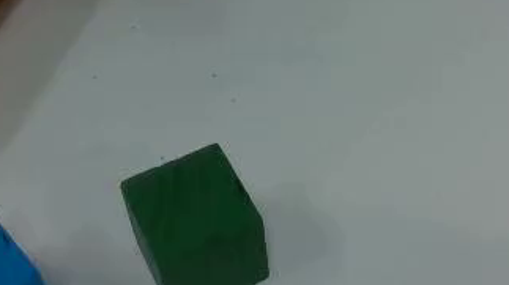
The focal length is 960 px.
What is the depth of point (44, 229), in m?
0.474
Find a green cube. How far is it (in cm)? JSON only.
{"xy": [194, 218], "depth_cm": 41.1}
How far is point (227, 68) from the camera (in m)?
0.535
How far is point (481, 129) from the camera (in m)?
0.497
